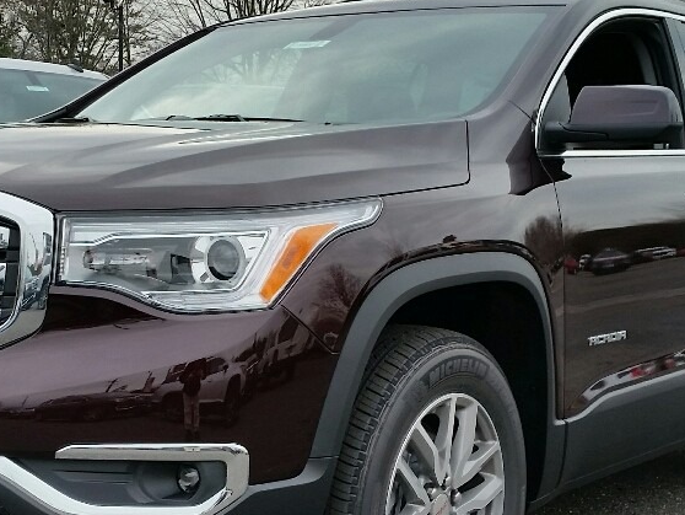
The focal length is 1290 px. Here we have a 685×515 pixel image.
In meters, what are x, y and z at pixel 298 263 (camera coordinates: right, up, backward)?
(-0.09, -0.01, -2.60)

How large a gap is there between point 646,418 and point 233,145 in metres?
1.65

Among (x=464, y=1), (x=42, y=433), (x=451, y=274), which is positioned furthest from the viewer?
(x=464, y=1)

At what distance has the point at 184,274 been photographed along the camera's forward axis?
2.54 metres

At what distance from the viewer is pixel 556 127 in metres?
3.40

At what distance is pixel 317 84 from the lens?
3825mm

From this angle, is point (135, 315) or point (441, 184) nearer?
point (135, 315)

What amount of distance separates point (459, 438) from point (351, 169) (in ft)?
2.32

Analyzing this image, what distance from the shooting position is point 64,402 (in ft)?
8.04

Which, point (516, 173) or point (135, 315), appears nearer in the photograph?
point (135, 315)

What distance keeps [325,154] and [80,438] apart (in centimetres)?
85

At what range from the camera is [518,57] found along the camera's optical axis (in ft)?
11.8

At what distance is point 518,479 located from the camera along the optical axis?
322 centimetres

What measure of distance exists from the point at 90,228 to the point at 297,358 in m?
0.49

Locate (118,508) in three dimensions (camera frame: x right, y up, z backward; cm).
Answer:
(-44, -49, -248)

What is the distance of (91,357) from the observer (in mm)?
2474

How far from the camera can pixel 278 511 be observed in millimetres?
2562

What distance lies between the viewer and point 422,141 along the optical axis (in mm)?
3093

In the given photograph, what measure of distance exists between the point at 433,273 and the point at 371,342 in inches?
11.4

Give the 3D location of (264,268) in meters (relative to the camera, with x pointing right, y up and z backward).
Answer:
(-0.16, -0.02, -2.56)

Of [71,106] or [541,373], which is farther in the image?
[71,106]

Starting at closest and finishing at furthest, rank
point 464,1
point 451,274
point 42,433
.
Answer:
point 42,433 < point 451,274 < point 464,1

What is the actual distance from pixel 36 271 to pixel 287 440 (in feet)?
1.98
